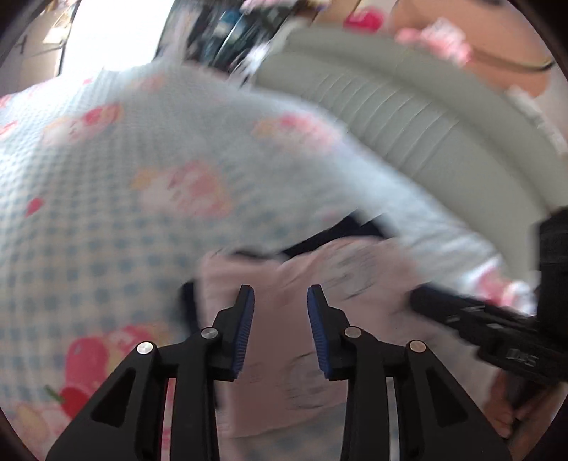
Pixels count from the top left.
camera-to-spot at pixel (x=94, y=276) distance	16 centimeters
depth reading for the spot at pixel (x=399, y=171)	52 centimeters
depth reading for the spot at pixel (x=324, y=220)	32 centimeters
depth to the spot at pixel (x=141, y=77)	52 centimeters
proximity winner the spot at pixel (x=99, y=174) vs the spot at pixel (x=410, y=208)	the spot at pixel (x=99, y=174)
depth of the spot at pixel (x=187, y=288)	18 centimeters
